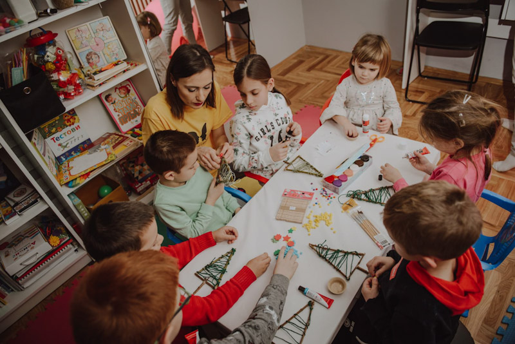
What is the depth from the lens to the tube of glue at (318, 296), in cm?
110.7
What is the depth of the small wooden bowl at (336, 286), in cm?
115.2
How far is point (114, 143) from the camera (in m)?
2.375
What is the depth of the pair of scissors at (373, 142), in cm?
179.5
